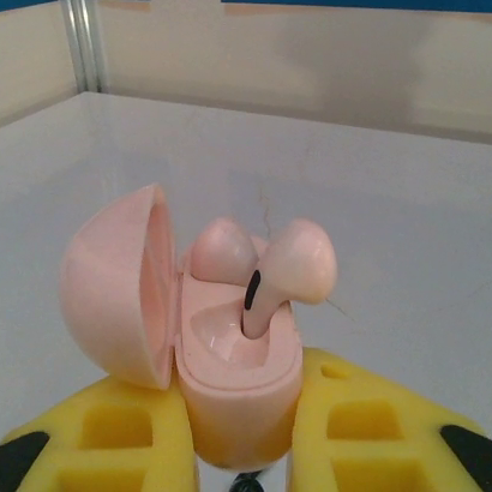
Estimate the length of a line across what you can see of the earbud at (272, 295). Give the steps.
Actual span ≈ 2.1 cm
Edges: (242, 326), (329, 239)
Span in the image = √((329 - 242)² + (326 - 239)²) = 123 px
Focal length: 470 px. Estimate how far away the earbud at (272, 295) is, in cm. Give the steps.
Depth = focal length · actual span / span in the image = 470 · 2.1 / 123 = 8.0 cm
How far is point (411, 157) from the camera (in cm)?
48.5
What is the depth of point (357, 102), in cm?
61.1
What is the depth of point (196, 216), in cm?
40.0
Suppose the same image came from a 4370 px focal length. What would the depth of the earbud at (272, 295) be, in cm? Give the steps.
Depth = focal length · actual span / span in the image = 4370 · 2.1 / 123 = 74.6 cm
